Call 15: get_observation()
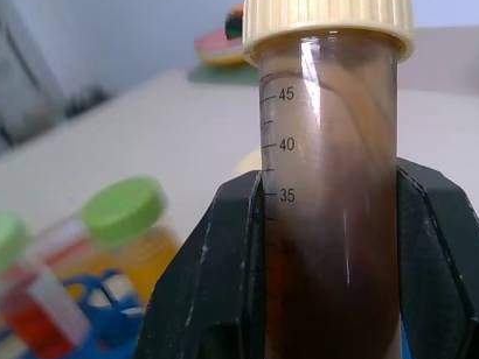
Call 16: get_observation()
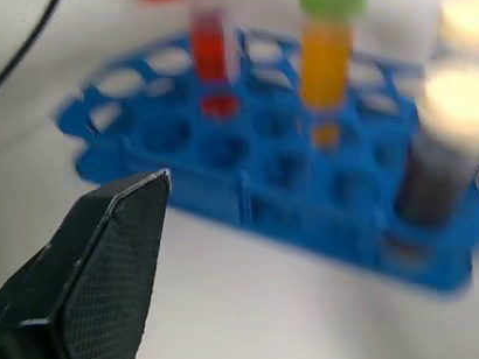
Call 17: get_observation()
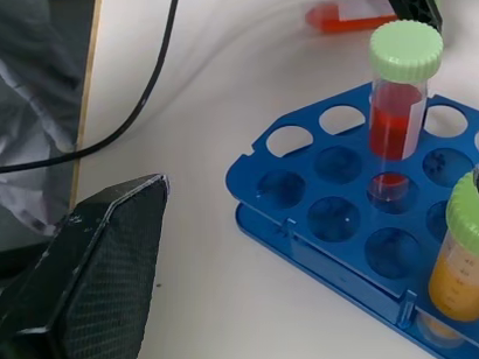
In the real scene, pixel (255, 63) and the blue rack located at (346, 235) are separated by 20.0cm, point to point.
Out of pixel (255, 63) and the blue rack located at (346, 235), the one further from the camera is pixel (255, 63).
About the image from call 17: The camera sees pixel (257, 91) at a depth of 36.4cm.
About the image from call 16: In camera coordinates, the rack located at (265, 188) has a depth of 23.3cm.
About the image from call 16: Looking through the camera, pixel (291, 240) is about 25.3cm away.
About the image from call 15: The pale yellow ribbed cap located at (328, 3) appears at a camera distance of 7.8cm.
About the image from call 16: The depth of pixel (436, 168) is 18.6cm.
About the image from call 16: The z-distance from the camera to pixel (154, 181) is 9.4cm.
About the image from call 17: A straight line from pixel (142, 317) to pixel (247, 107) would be 28.2cm long.
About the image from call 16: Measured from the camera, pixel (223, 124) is 26.1cm away.
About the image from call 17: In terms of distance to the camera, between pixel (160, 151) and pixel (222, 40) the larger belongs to pixel (222, 40).
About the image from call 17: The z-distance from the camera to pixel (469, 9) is 37.5cm.
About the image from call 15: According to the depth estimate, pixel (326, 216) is 8.2cm from the camera.
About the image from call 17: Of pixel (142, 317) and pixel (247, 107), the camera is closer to pixel (142, 317).
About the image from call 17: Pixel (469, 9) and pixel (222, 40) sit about 21.9cm from each other.
